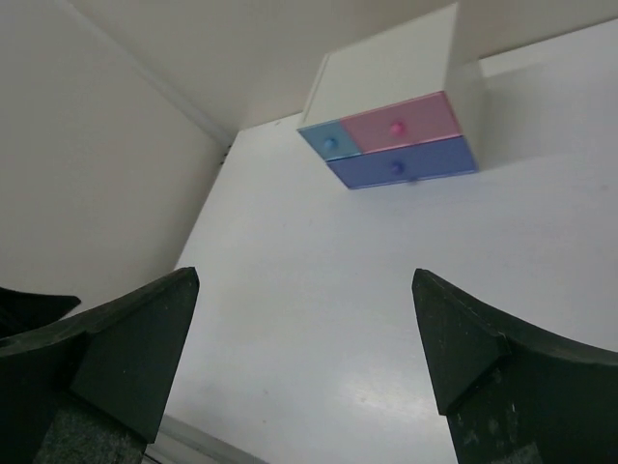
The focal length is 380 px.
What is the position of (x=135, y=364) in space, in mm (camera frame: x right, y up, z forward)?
(-49, -37, 101)

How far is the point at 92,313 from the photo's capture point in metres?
0.10

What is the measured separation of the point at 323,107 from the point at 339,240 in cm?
21.0

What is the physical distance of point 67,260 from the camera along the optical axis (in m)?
0.75

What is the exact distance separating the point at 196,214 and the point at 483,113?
2.356 feet

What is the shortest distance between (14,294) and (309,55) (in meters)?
0.63

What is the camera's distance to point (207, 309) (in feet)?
2.39

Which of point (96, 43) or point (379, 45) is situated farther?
point (96, 43)

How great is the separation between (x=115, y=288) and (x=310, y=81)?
2.034ft

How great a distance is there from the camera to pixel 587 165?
1.485ft

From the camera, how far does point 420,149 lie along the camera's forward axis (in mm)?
516

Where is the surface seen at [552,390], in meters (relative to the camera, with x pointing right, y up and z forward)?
(0.038, -0.026, 0.061)

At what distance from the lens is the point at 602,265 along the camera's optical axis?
1.294ft

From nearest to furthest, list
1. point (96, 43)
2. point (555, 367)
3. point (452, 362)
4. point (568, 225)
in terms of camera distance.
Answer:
point (555, 367) → point (452, 362) → point (568, 225) → point (96, 43)

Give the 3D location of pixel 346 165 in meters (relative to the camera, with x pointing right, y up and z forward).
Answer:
(0.044, 0.098, 0.586)

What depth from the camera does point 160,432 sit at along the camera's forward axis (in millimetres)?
643

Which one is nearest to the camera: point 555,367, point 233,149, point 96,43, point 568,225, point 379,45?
point 555,367

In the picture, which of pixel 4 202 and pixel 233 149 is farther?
pixel 233 149

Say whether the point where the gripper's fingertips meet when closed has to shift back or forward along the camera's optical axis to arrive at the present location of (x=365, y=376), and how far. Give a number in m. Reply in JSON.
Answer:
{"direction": "forward", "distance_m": 0.335}

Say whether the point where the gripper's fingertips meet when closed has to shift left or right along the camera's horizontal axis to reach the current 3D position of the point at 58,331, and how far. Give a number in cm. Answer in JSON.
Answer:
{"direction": "left", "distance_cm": 5.3}

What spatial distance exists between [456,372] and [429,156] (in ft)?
1.51

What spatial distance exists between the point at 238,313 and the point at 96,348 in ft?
2.01

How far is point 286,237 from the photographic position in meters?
0.70

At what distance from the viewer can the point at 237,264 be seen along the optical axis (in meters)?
0.75

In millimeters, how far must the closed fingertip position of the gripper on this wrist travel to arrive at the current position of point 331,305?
430

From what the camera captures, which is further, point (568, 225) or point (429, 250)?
point (429, 250)

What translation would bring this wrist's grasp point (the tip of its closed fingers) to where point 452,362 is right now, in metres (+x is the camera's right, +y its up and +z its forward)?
(0.044, -0.018, -0.043)
